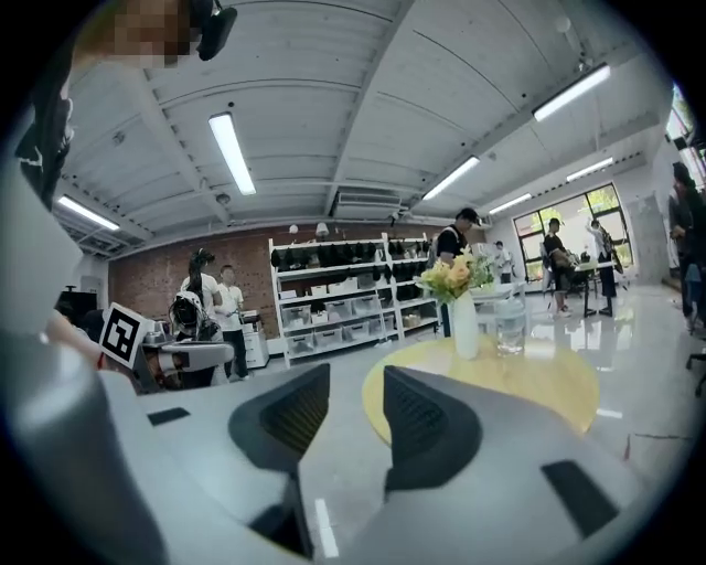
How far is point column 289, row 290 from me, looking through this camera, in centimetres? 296.2 centimetres
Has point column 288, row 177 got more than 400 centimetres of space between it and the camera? No
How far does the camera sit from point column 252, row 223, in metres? 2.946 metres
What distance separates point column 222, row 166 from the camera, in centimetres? 166.5 centimetres
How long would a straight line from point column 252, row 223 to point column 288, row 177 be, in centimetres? 128.5 centimetres
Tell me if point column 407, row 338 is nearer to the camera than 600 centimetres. Yes
